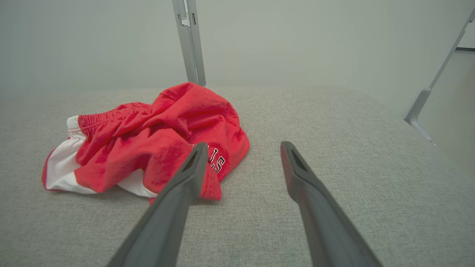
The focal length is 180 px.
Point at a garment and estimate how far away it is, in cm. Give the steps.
Location: (169, 126)
Opposite edges: (69, 136), (248, 143)
Apparent span = sqrt((248 - 69)^2 + (143 - 136)^2) = 179 px
Real span: about 22.2 cm
Distance = focal length * real span / apparent span = 180 * 22.2 / 179 = 22.3 cm
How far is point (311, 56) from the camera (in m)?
0.67
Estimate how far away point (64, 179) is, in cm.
19.0
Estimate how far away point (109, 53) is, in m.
0.65
